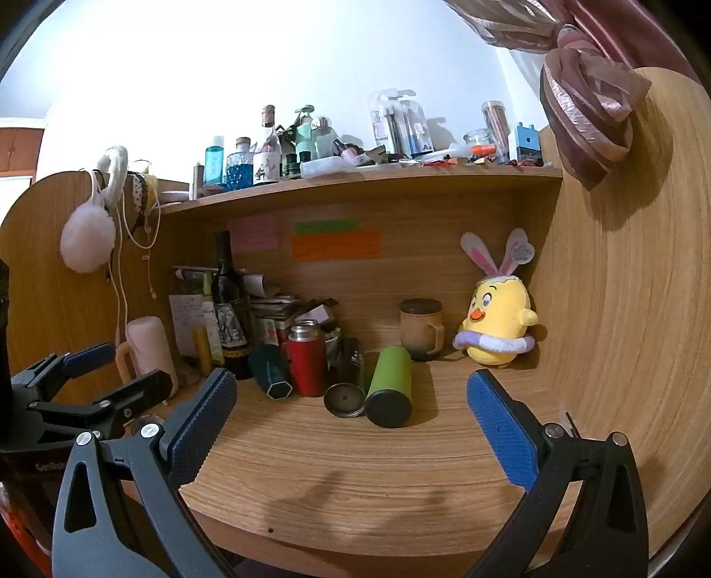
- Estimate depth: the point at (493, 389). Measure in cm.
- about 8.9 cm
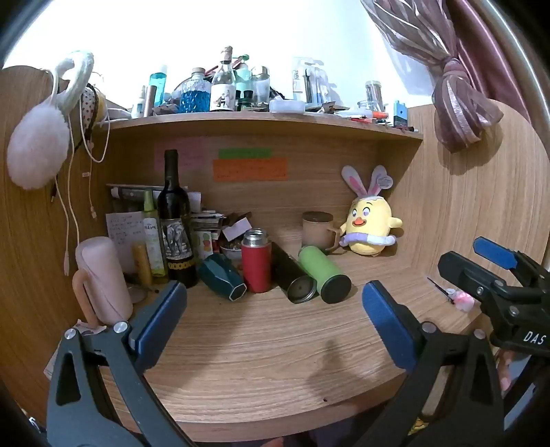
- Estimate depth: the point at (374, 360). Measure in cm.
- about 23.5 cm
